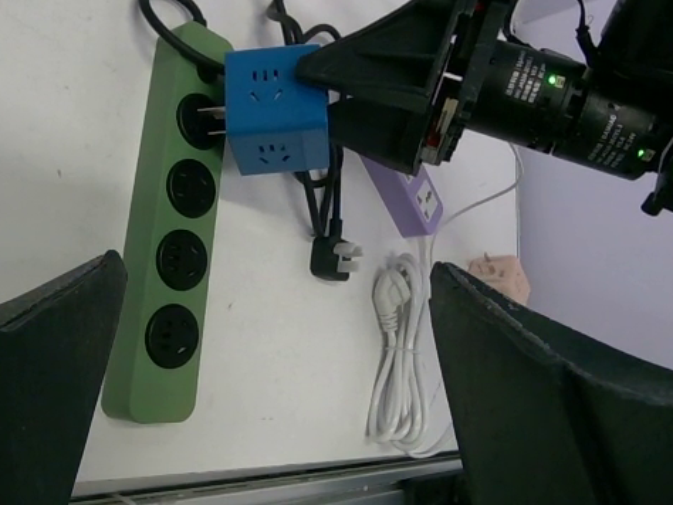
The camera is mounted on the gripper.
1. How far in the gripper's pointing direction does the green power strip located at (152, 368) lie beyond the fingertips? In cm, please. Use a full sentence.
Only counting the approach direction, the green power strip located at (152, 368) is forward of the fingertip plane by 4.4 cm.
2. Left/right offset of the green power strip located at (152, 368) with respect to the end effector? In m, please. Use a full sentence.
Taken left-right from the claw, the green power strip located at (152, 368) is located 0.076 m to the left.
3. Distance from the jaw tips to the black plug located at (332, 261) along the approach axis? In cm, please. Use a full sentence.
The along-axis distance from the fingertips to the black plug located at (332, 261) works out to 17.7 cm.
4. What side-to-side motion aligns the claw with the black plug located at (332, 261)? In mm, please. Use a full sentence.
With respect to the gripper tips, the lateral displacement of the black plug located at (332, 261) is 33 mm to the right.
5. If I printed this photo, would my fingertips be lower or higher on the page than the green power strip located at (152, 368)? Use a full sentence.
The fingertips are higher in the photo.
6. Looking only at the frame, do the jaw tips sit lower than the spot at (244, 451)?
No.
